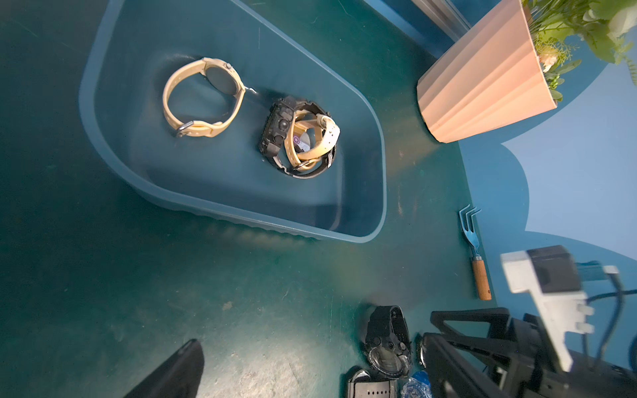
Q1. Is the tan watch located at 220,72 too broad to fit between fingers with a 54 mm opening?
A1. yes

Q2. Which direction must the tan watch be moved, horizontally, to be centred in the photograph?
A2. right

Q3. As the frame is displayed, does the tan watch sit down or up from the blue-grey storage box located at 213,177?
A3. up

